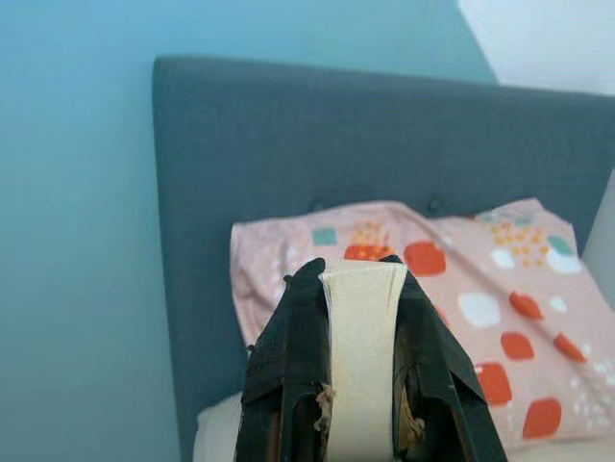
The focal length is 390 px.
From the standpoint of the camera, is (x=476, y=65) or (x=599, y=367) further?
(x=476, y=65)

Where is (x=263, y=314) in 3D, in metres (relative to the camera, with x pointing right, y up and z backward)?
(-0.056, -0.111, -0.486)

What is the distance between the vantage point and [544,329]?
0.509 meters

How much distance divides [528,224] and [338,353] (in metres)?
0.669

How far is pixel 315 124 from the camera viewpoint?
21.47 inches

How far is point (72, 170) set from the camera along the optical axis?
53.9cm

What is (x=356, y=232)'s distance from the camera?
0.530m

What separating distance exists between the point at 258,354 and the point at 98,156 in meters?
0.563

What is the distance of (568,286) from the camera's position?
0.573 m

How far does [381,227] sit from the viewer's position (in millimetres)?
539

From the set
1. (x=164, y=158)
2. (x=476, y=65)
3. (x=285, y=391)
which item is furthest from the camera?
(x=476, y=65)

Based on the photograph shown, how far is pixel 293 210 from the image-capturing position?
0.577 meters

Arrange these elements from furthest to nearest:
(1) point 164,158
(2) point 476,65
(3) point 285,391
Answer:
(2) point 476,65
(1) point 164,158
(3) point 285,391

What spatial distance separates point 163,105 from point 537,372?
57.7 centimetres

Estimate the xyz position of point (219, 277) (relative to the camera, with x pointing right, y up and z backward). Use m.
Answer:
(-0.132, -0.078, -0.575)

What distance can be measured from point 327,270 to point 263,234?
0.441 m

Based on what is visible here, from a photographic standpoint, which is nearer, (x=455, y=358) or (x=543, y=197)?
(x=455, y=358)

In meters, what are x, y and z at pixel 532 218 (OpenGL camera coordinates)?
(0.383, 0.012, -0.665)

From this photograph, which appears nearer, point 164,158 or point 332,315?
point 332,315

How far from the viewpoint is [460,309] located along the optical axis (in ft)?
1.659

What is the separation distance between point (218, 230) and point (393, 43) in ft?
1.320

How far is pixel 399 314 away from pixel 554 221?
72.5 centimetres

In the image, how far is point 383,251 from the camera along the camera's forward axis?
51.9 centimetres
